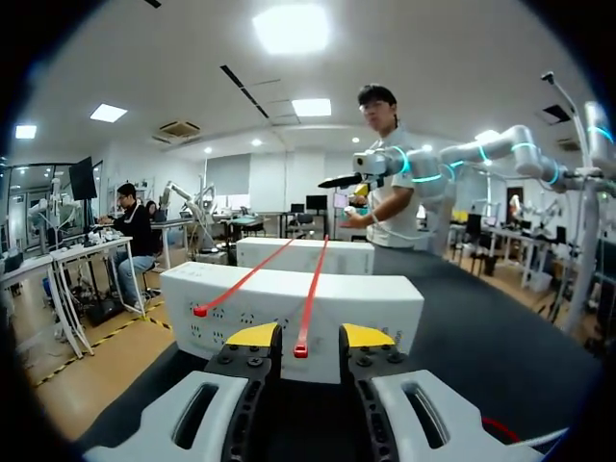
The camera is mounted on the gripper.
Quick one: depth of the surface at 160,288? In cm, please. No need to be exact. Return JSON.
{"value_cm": 192}
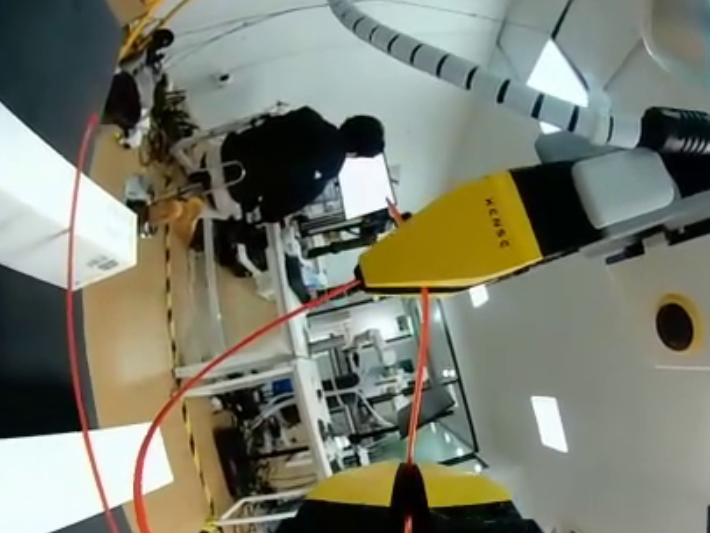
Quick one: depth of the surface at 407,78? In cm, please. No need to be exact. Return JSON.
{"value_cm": 293}
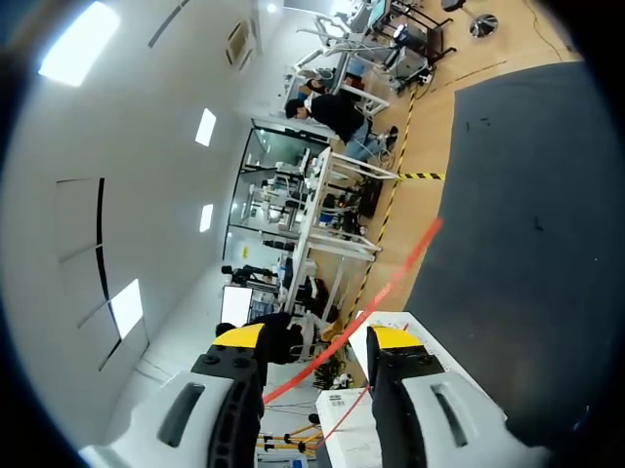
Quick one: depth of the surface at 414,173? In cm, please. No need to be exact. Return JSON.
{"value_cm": 158}
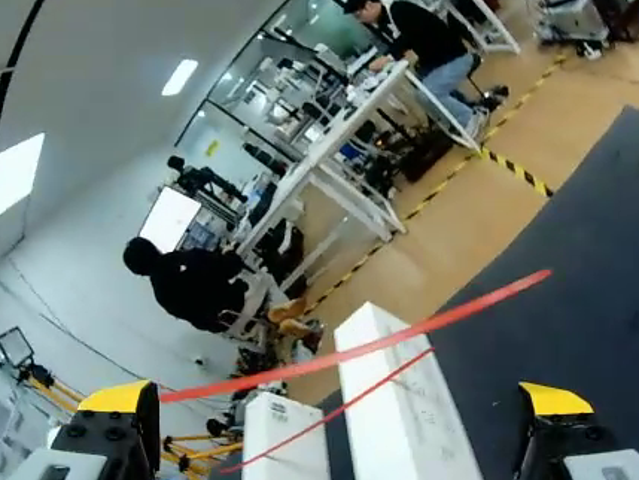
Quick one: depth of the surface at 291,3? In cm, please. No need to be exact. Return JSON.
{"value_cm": 444}
